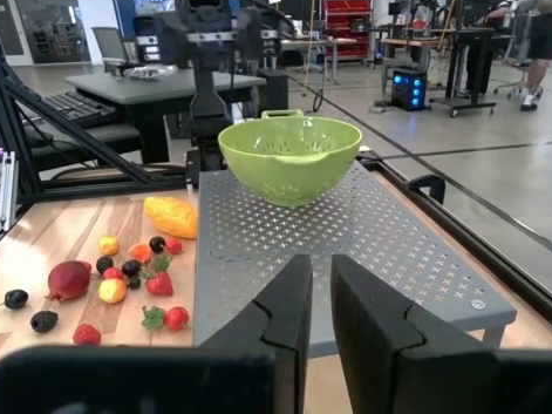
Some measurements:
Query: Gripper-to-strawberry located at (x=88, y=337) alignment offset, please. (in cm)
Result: left: 22.8 cm, down: 22.6 cm
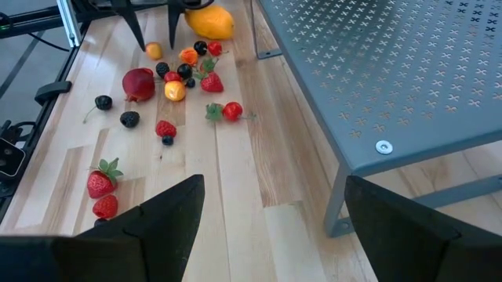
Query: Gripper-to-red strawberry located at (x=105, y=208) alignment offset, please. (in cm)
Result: left: 17.5 cm, down: 11.4 cm
